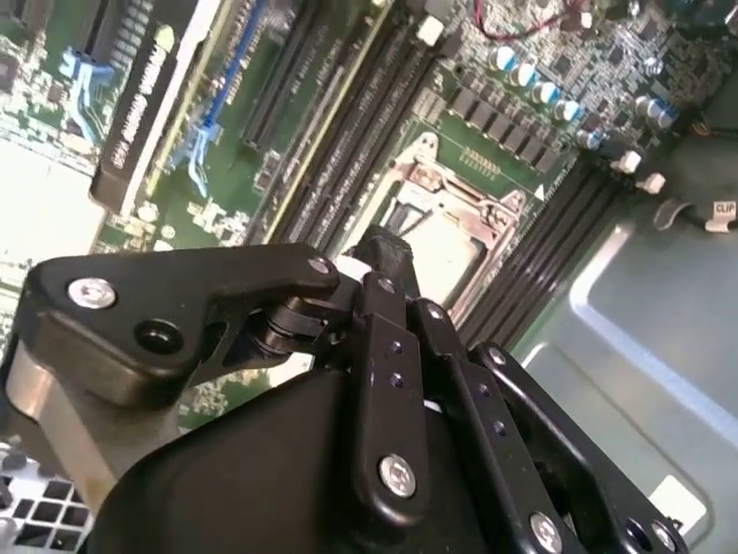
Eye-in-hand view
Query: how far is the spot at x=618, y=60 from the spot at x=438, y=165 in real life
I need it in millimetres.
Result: 95mm.
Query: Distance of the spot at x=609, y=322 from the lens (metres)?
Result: 0.234m.
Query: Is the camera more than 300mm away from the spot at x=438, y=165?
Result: No.
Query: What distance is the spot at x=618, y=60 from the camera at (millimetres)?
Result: 205mm.
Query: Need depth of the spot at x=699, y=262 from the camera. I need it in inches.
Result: 8.1in.
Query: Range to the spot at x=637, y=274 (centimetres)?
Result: 23.2cm.
